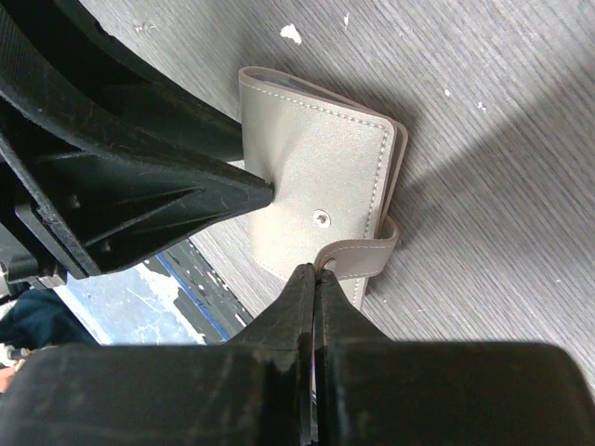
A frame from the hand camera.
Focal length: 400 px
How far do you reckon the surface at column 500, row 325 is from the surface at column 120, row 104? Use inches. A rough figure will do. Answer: 7in
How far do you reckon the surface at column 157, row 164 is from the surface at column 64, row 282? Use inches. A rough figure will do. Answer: 2in
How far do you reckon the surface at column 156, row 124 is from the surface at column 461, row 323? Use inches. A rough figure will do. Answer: 6in
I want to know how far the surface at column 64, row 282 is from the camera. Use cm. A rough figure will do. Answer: 16cm
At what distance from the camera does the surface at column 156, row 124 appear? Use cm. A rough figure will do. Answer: 17cm
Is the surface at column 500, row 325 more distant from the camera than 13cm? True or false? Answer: true
